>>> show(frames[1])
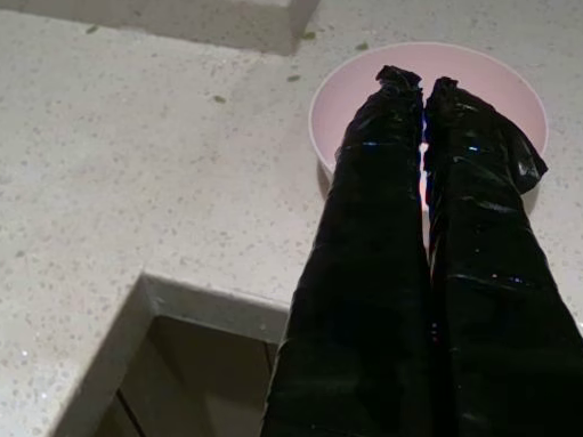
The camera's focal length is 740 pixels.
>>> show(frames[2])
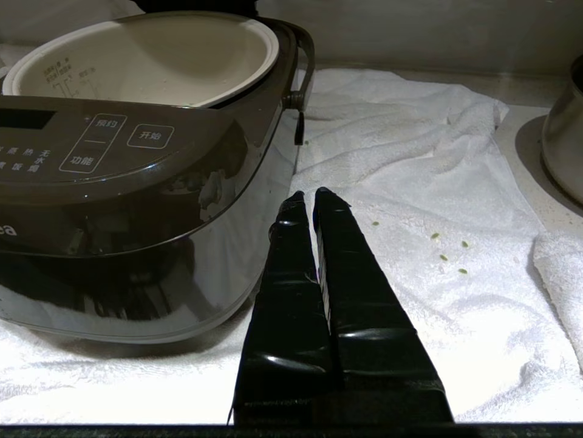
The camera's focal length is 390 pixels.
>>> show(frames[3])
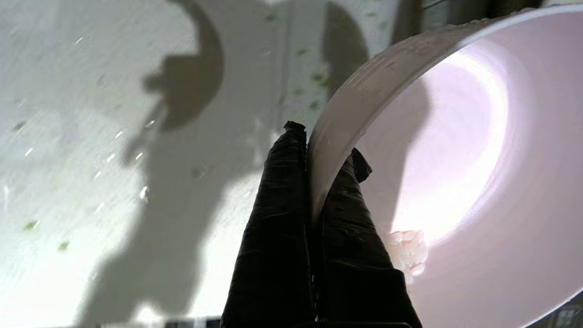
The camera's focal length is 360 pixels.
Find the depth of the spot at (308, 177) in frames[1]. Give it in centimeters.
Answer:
42.8 centimeters
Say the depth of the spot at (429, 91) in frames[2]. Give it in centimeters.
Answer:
60.6 centimeters
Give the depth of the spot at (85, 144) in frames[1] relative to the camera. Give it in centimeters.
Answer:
45.5 centimeters
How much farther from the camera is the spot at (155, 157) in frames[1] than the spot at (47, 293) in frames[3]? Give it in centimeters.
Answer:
11.1 centimeters
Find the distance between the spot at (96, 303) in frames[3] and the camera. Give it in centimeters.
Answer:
35.1 centimeters
